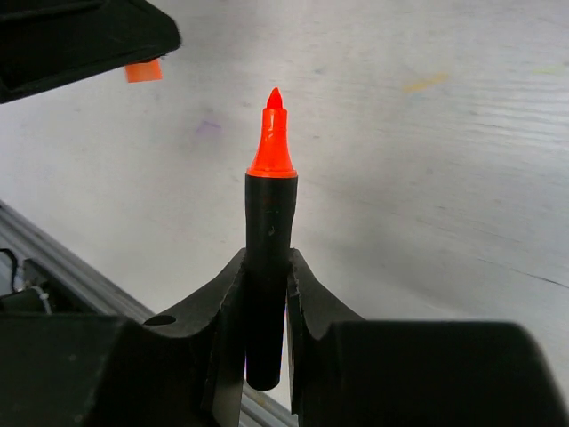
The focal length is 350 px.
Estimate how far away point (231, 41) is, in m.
0.245
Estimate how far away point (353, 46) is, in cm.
19.5
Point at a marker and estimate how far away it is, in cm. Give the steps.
Position in the image: (271, 180)
Edge pixels: (246, 238), (290, 239)
Size in the image = sqrt((290 - 246)^2 + (239 - 238)^2) = 44 px
Physical size ≈ 1.4 cm
Depth = focal length * physical size / size in the image = 350 * 1.4 / 44 = 11.1 cm
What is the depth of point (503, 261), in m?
0.166
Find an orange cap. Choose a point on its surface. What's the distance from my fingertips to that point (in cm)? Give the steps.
Where the fingertips would meet: at (270, 257), depth ≈ 14.9 cm
Orange cap: at (145, 71), depth ≈ 16.4 cm
Ahead = object depth - fingertip depth = 16.4 - 14.9 = 1.5 cm
Right of the fingertips ≈ -6.0 cm
Down from the fingertips ≈ -8.6 cm
Distance = sqrt(ahead^2 + right^2 + down^2) = sqrt(1.5^2 + (-6.0)^2 + (-8.6)^2) = 10.6 cm
